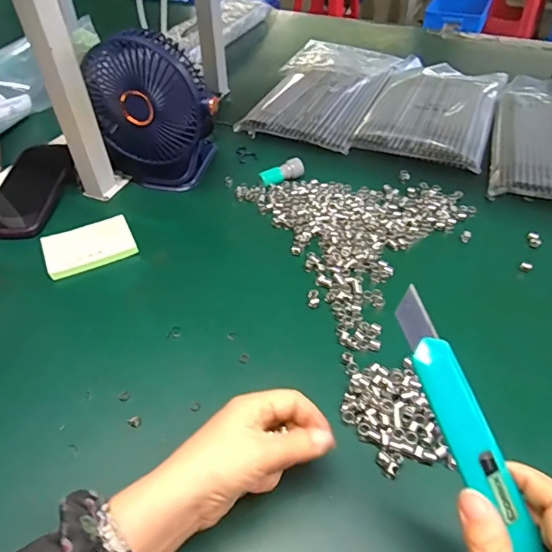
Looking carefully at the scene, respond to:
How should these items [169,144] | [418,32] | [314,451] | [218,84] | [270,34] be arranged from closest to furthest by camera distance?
[314,451] → [169,144] → [218,84] → [418,32] → [270,34]

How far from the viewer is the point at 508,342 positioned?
1.499 feet

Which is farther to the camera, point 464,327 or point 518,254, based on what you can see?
point 518,254

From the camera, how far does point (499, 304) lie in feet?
1.621

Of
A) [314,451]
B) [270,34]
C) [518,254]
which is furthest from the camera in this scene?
[270,34]

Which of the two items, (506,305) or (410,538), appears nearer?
(410,538)

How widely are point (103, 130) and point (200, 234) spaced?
184mm

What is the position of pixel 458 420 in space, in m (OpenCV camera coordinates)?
(0.093, 0.074, 0.242)

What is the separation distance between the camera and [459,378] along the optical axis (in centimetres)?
24.9

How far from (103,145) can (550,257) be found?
55.6cm

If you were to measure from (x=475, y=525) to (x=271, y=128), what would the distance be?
0.625 meters

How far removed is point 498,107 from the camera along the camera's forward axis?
2.513ft

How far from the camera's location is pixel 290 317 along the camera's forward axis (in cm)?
47.8

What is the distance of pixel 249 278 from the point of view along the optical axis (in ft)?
1.714

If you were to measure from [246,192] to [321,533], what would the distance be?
0.417 meters

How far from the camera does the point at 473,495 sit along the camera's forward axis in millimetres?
231

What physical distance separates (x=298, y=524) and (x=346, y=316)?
0.640ft

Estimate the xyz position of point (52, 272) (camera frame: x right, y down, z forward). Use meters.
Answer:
(-0.243, -0.004, 0.515)

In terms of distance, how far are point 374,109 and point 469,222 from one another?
0.295 meters

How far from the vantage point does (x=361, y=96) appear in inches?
31.28

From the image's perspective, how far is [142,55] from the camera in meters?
0.549

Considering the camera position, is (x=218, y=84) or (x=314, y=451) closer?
(x=314, y=451)

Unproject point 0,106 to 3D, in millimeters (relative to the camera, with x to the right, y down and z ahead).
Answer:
(-441, -271, 758)
